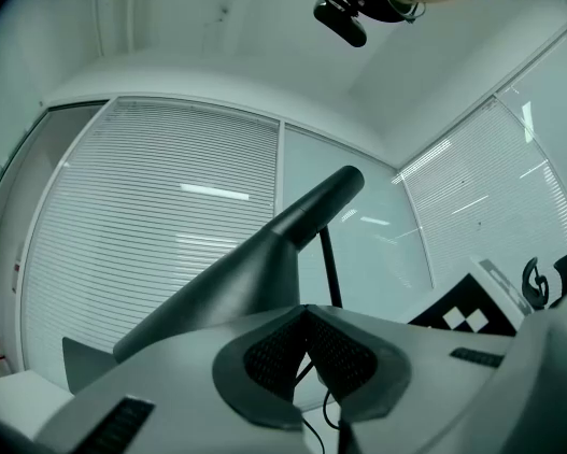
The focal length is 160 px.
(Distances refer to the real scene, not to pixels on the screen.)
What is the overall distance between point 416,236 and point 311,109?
1.412 metres

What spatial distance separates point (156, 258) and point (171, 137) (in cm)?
63.7

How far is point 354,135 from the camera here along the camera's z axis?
1.296 m

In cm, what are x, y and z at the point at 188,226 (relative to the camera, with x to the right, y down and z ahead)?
(-38.5, -0.2, 62.1)

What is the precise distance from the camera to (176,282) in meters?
0.534

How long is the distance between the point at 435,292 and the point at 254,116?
1889mm

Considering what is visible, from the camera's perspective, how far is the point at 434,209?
100.6 centimetres

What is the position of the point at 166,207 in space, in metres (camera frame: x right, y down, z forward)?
(-0.493, -0.082, 0.613)

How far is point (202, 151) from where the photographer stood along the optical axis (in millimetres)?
763

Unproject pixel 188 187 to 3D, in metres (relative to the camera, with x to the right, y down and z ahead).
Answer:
(-0.426, -0.174, 0.675)

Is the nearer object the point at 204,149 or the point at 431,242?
the point at 204,149

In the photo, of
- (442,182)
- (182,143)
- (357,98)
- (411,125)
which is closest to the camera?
(182,143)

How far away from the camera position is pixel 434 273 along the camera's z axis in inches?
37.66

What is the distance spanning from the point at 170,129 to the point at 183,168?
308 mm

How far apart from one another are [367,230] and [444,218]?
0.750 m

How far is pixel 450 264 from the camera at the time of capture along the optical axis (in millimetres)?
845

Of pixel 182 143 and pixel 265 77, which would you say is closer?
pixel 182 143

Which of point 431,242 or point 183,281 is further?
point 431,242

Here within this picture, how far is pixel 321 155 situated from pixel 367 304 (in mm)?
965

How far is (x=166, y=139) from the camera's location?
713mm

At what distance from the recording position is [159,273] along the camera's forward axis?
522 mm

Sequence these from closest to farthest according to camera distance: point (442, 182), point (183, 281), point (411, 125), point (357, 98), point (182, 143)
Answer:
point (183, 281), point (182, 143), point (442, 182), point (411, 125), point (357, 98)

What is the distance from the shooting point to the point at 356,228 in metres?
0.886
